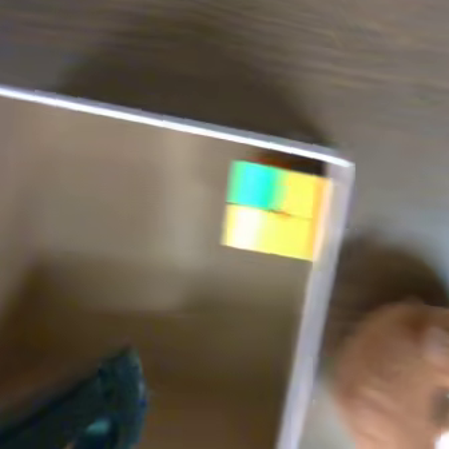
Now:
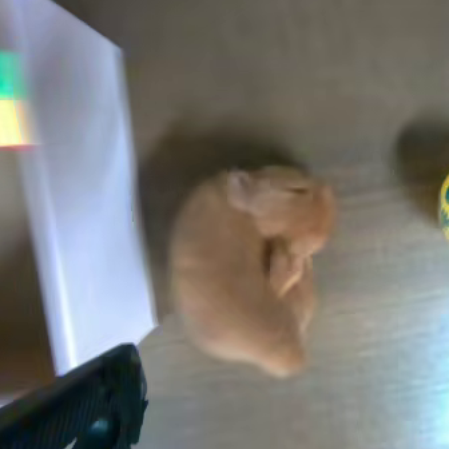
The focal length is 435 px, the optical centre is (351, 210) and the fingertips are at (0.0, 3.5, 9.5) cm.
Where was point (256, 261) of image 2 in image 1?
[425, 405]
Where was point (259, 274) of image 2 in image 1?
[428, 418]
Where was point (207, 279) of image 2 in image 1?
[389, 417]
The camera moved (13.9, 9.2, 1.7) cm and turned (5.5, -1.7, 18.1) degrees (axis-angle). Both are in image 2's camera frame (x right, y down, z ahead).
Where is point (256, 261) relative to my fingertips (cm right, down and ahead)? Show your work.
Match in image 1: (425, 405)
Lens distortion: small
Corrected for the turn = (425, 405) rotated by (-5.5, 1.7, -18.1) degrees = (509, 421)
Disparity in x = 509 − 256 = 253 px
Pixels from centre = 509 − 351 = 158 px
Depth = (focal length × move right − pixels from centre × move ahead) ÷ disparity = (435 × 13.9 − 158 × 1.7) ÷ 253 = (6046.5 − 268.6) ÷ 253 = 5777.9 ÷ 253 = 22.8 cm
Right of the camera = (x − centre x) × depth ÷ focal length = (256 − 351) × 22.8 ÷ 435 = -5.0 cm
Down from the camera = (y − centre y) × depth ÷ focal length = (261 − 210) × 22.8 ÷ 435 = 2.7 cm
Offset = (right, down, depth) − fingertips = (-5.0, 2.7, 22.8) − (0.0, 3.5, 9.5) = (-5.0, -0.8, 13.3) cm
Between the fingers? no
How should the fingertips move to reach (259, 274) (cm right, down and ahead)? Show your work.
Match in image 1: (428, 418)
Lens distortion: small
Corrected for the turn = (428, 418) rotated by (-5.5, 1.7, -18.1) degrees = (517, 434)
Disparity in x = 517 − 259 = 258 px
Pixels from centre = 517 − 351 = 166 px
Depth = (focal length × move right − pixels from centre × move ahead) ÷ disparity = (435 × 13.9 − 166 × 1.7) ÷ 258 = (6046.5 − 282.2) ÷ 258 = 5764.3 ÷ 258 = 22.3 cm
Right of the camera = (x − centre x) × depth ÷ focal length = (259 − 351) × 22.3 ÷ 435 = -4.7 cm
Down from the camera = (y − centre y) × depth ÷ focal length = (274 − 210) × 22.3 ÷ 435 = 3.3 cm
Offset = (right, down, depth) − fingertips = (-4.7, 3.3, 22.3) − (0.0, 3.5, 9.5) = (-4.7, -0.2, 12.8) cm
Between the fingers? no
